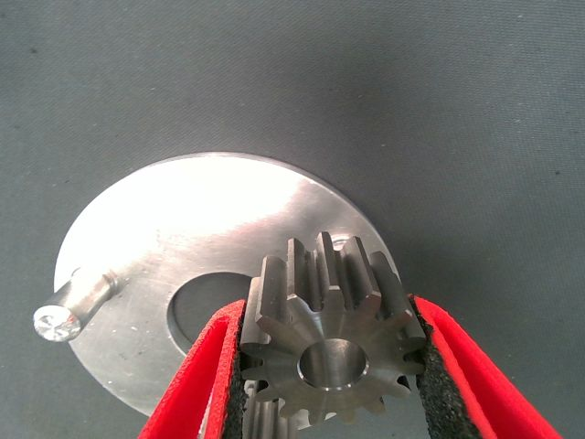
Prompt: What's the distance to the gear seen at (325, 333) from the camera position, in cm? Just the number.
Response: 7.6

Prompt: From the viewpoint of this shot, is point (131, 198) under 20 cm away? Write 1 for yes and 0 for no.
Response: 1

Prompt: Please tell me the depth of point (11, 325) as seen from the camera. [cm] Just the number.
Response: 14.9

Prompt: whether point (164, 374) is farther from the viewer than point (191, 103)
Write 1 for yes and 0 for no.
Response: 1

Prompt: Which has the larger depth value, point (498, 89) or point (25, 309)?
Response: point (25, 309)

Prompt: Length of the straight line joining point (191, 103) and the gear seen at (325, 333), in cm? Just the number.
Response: 8.3

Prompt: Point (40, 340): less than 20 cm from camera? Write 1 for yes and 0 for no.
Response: 1

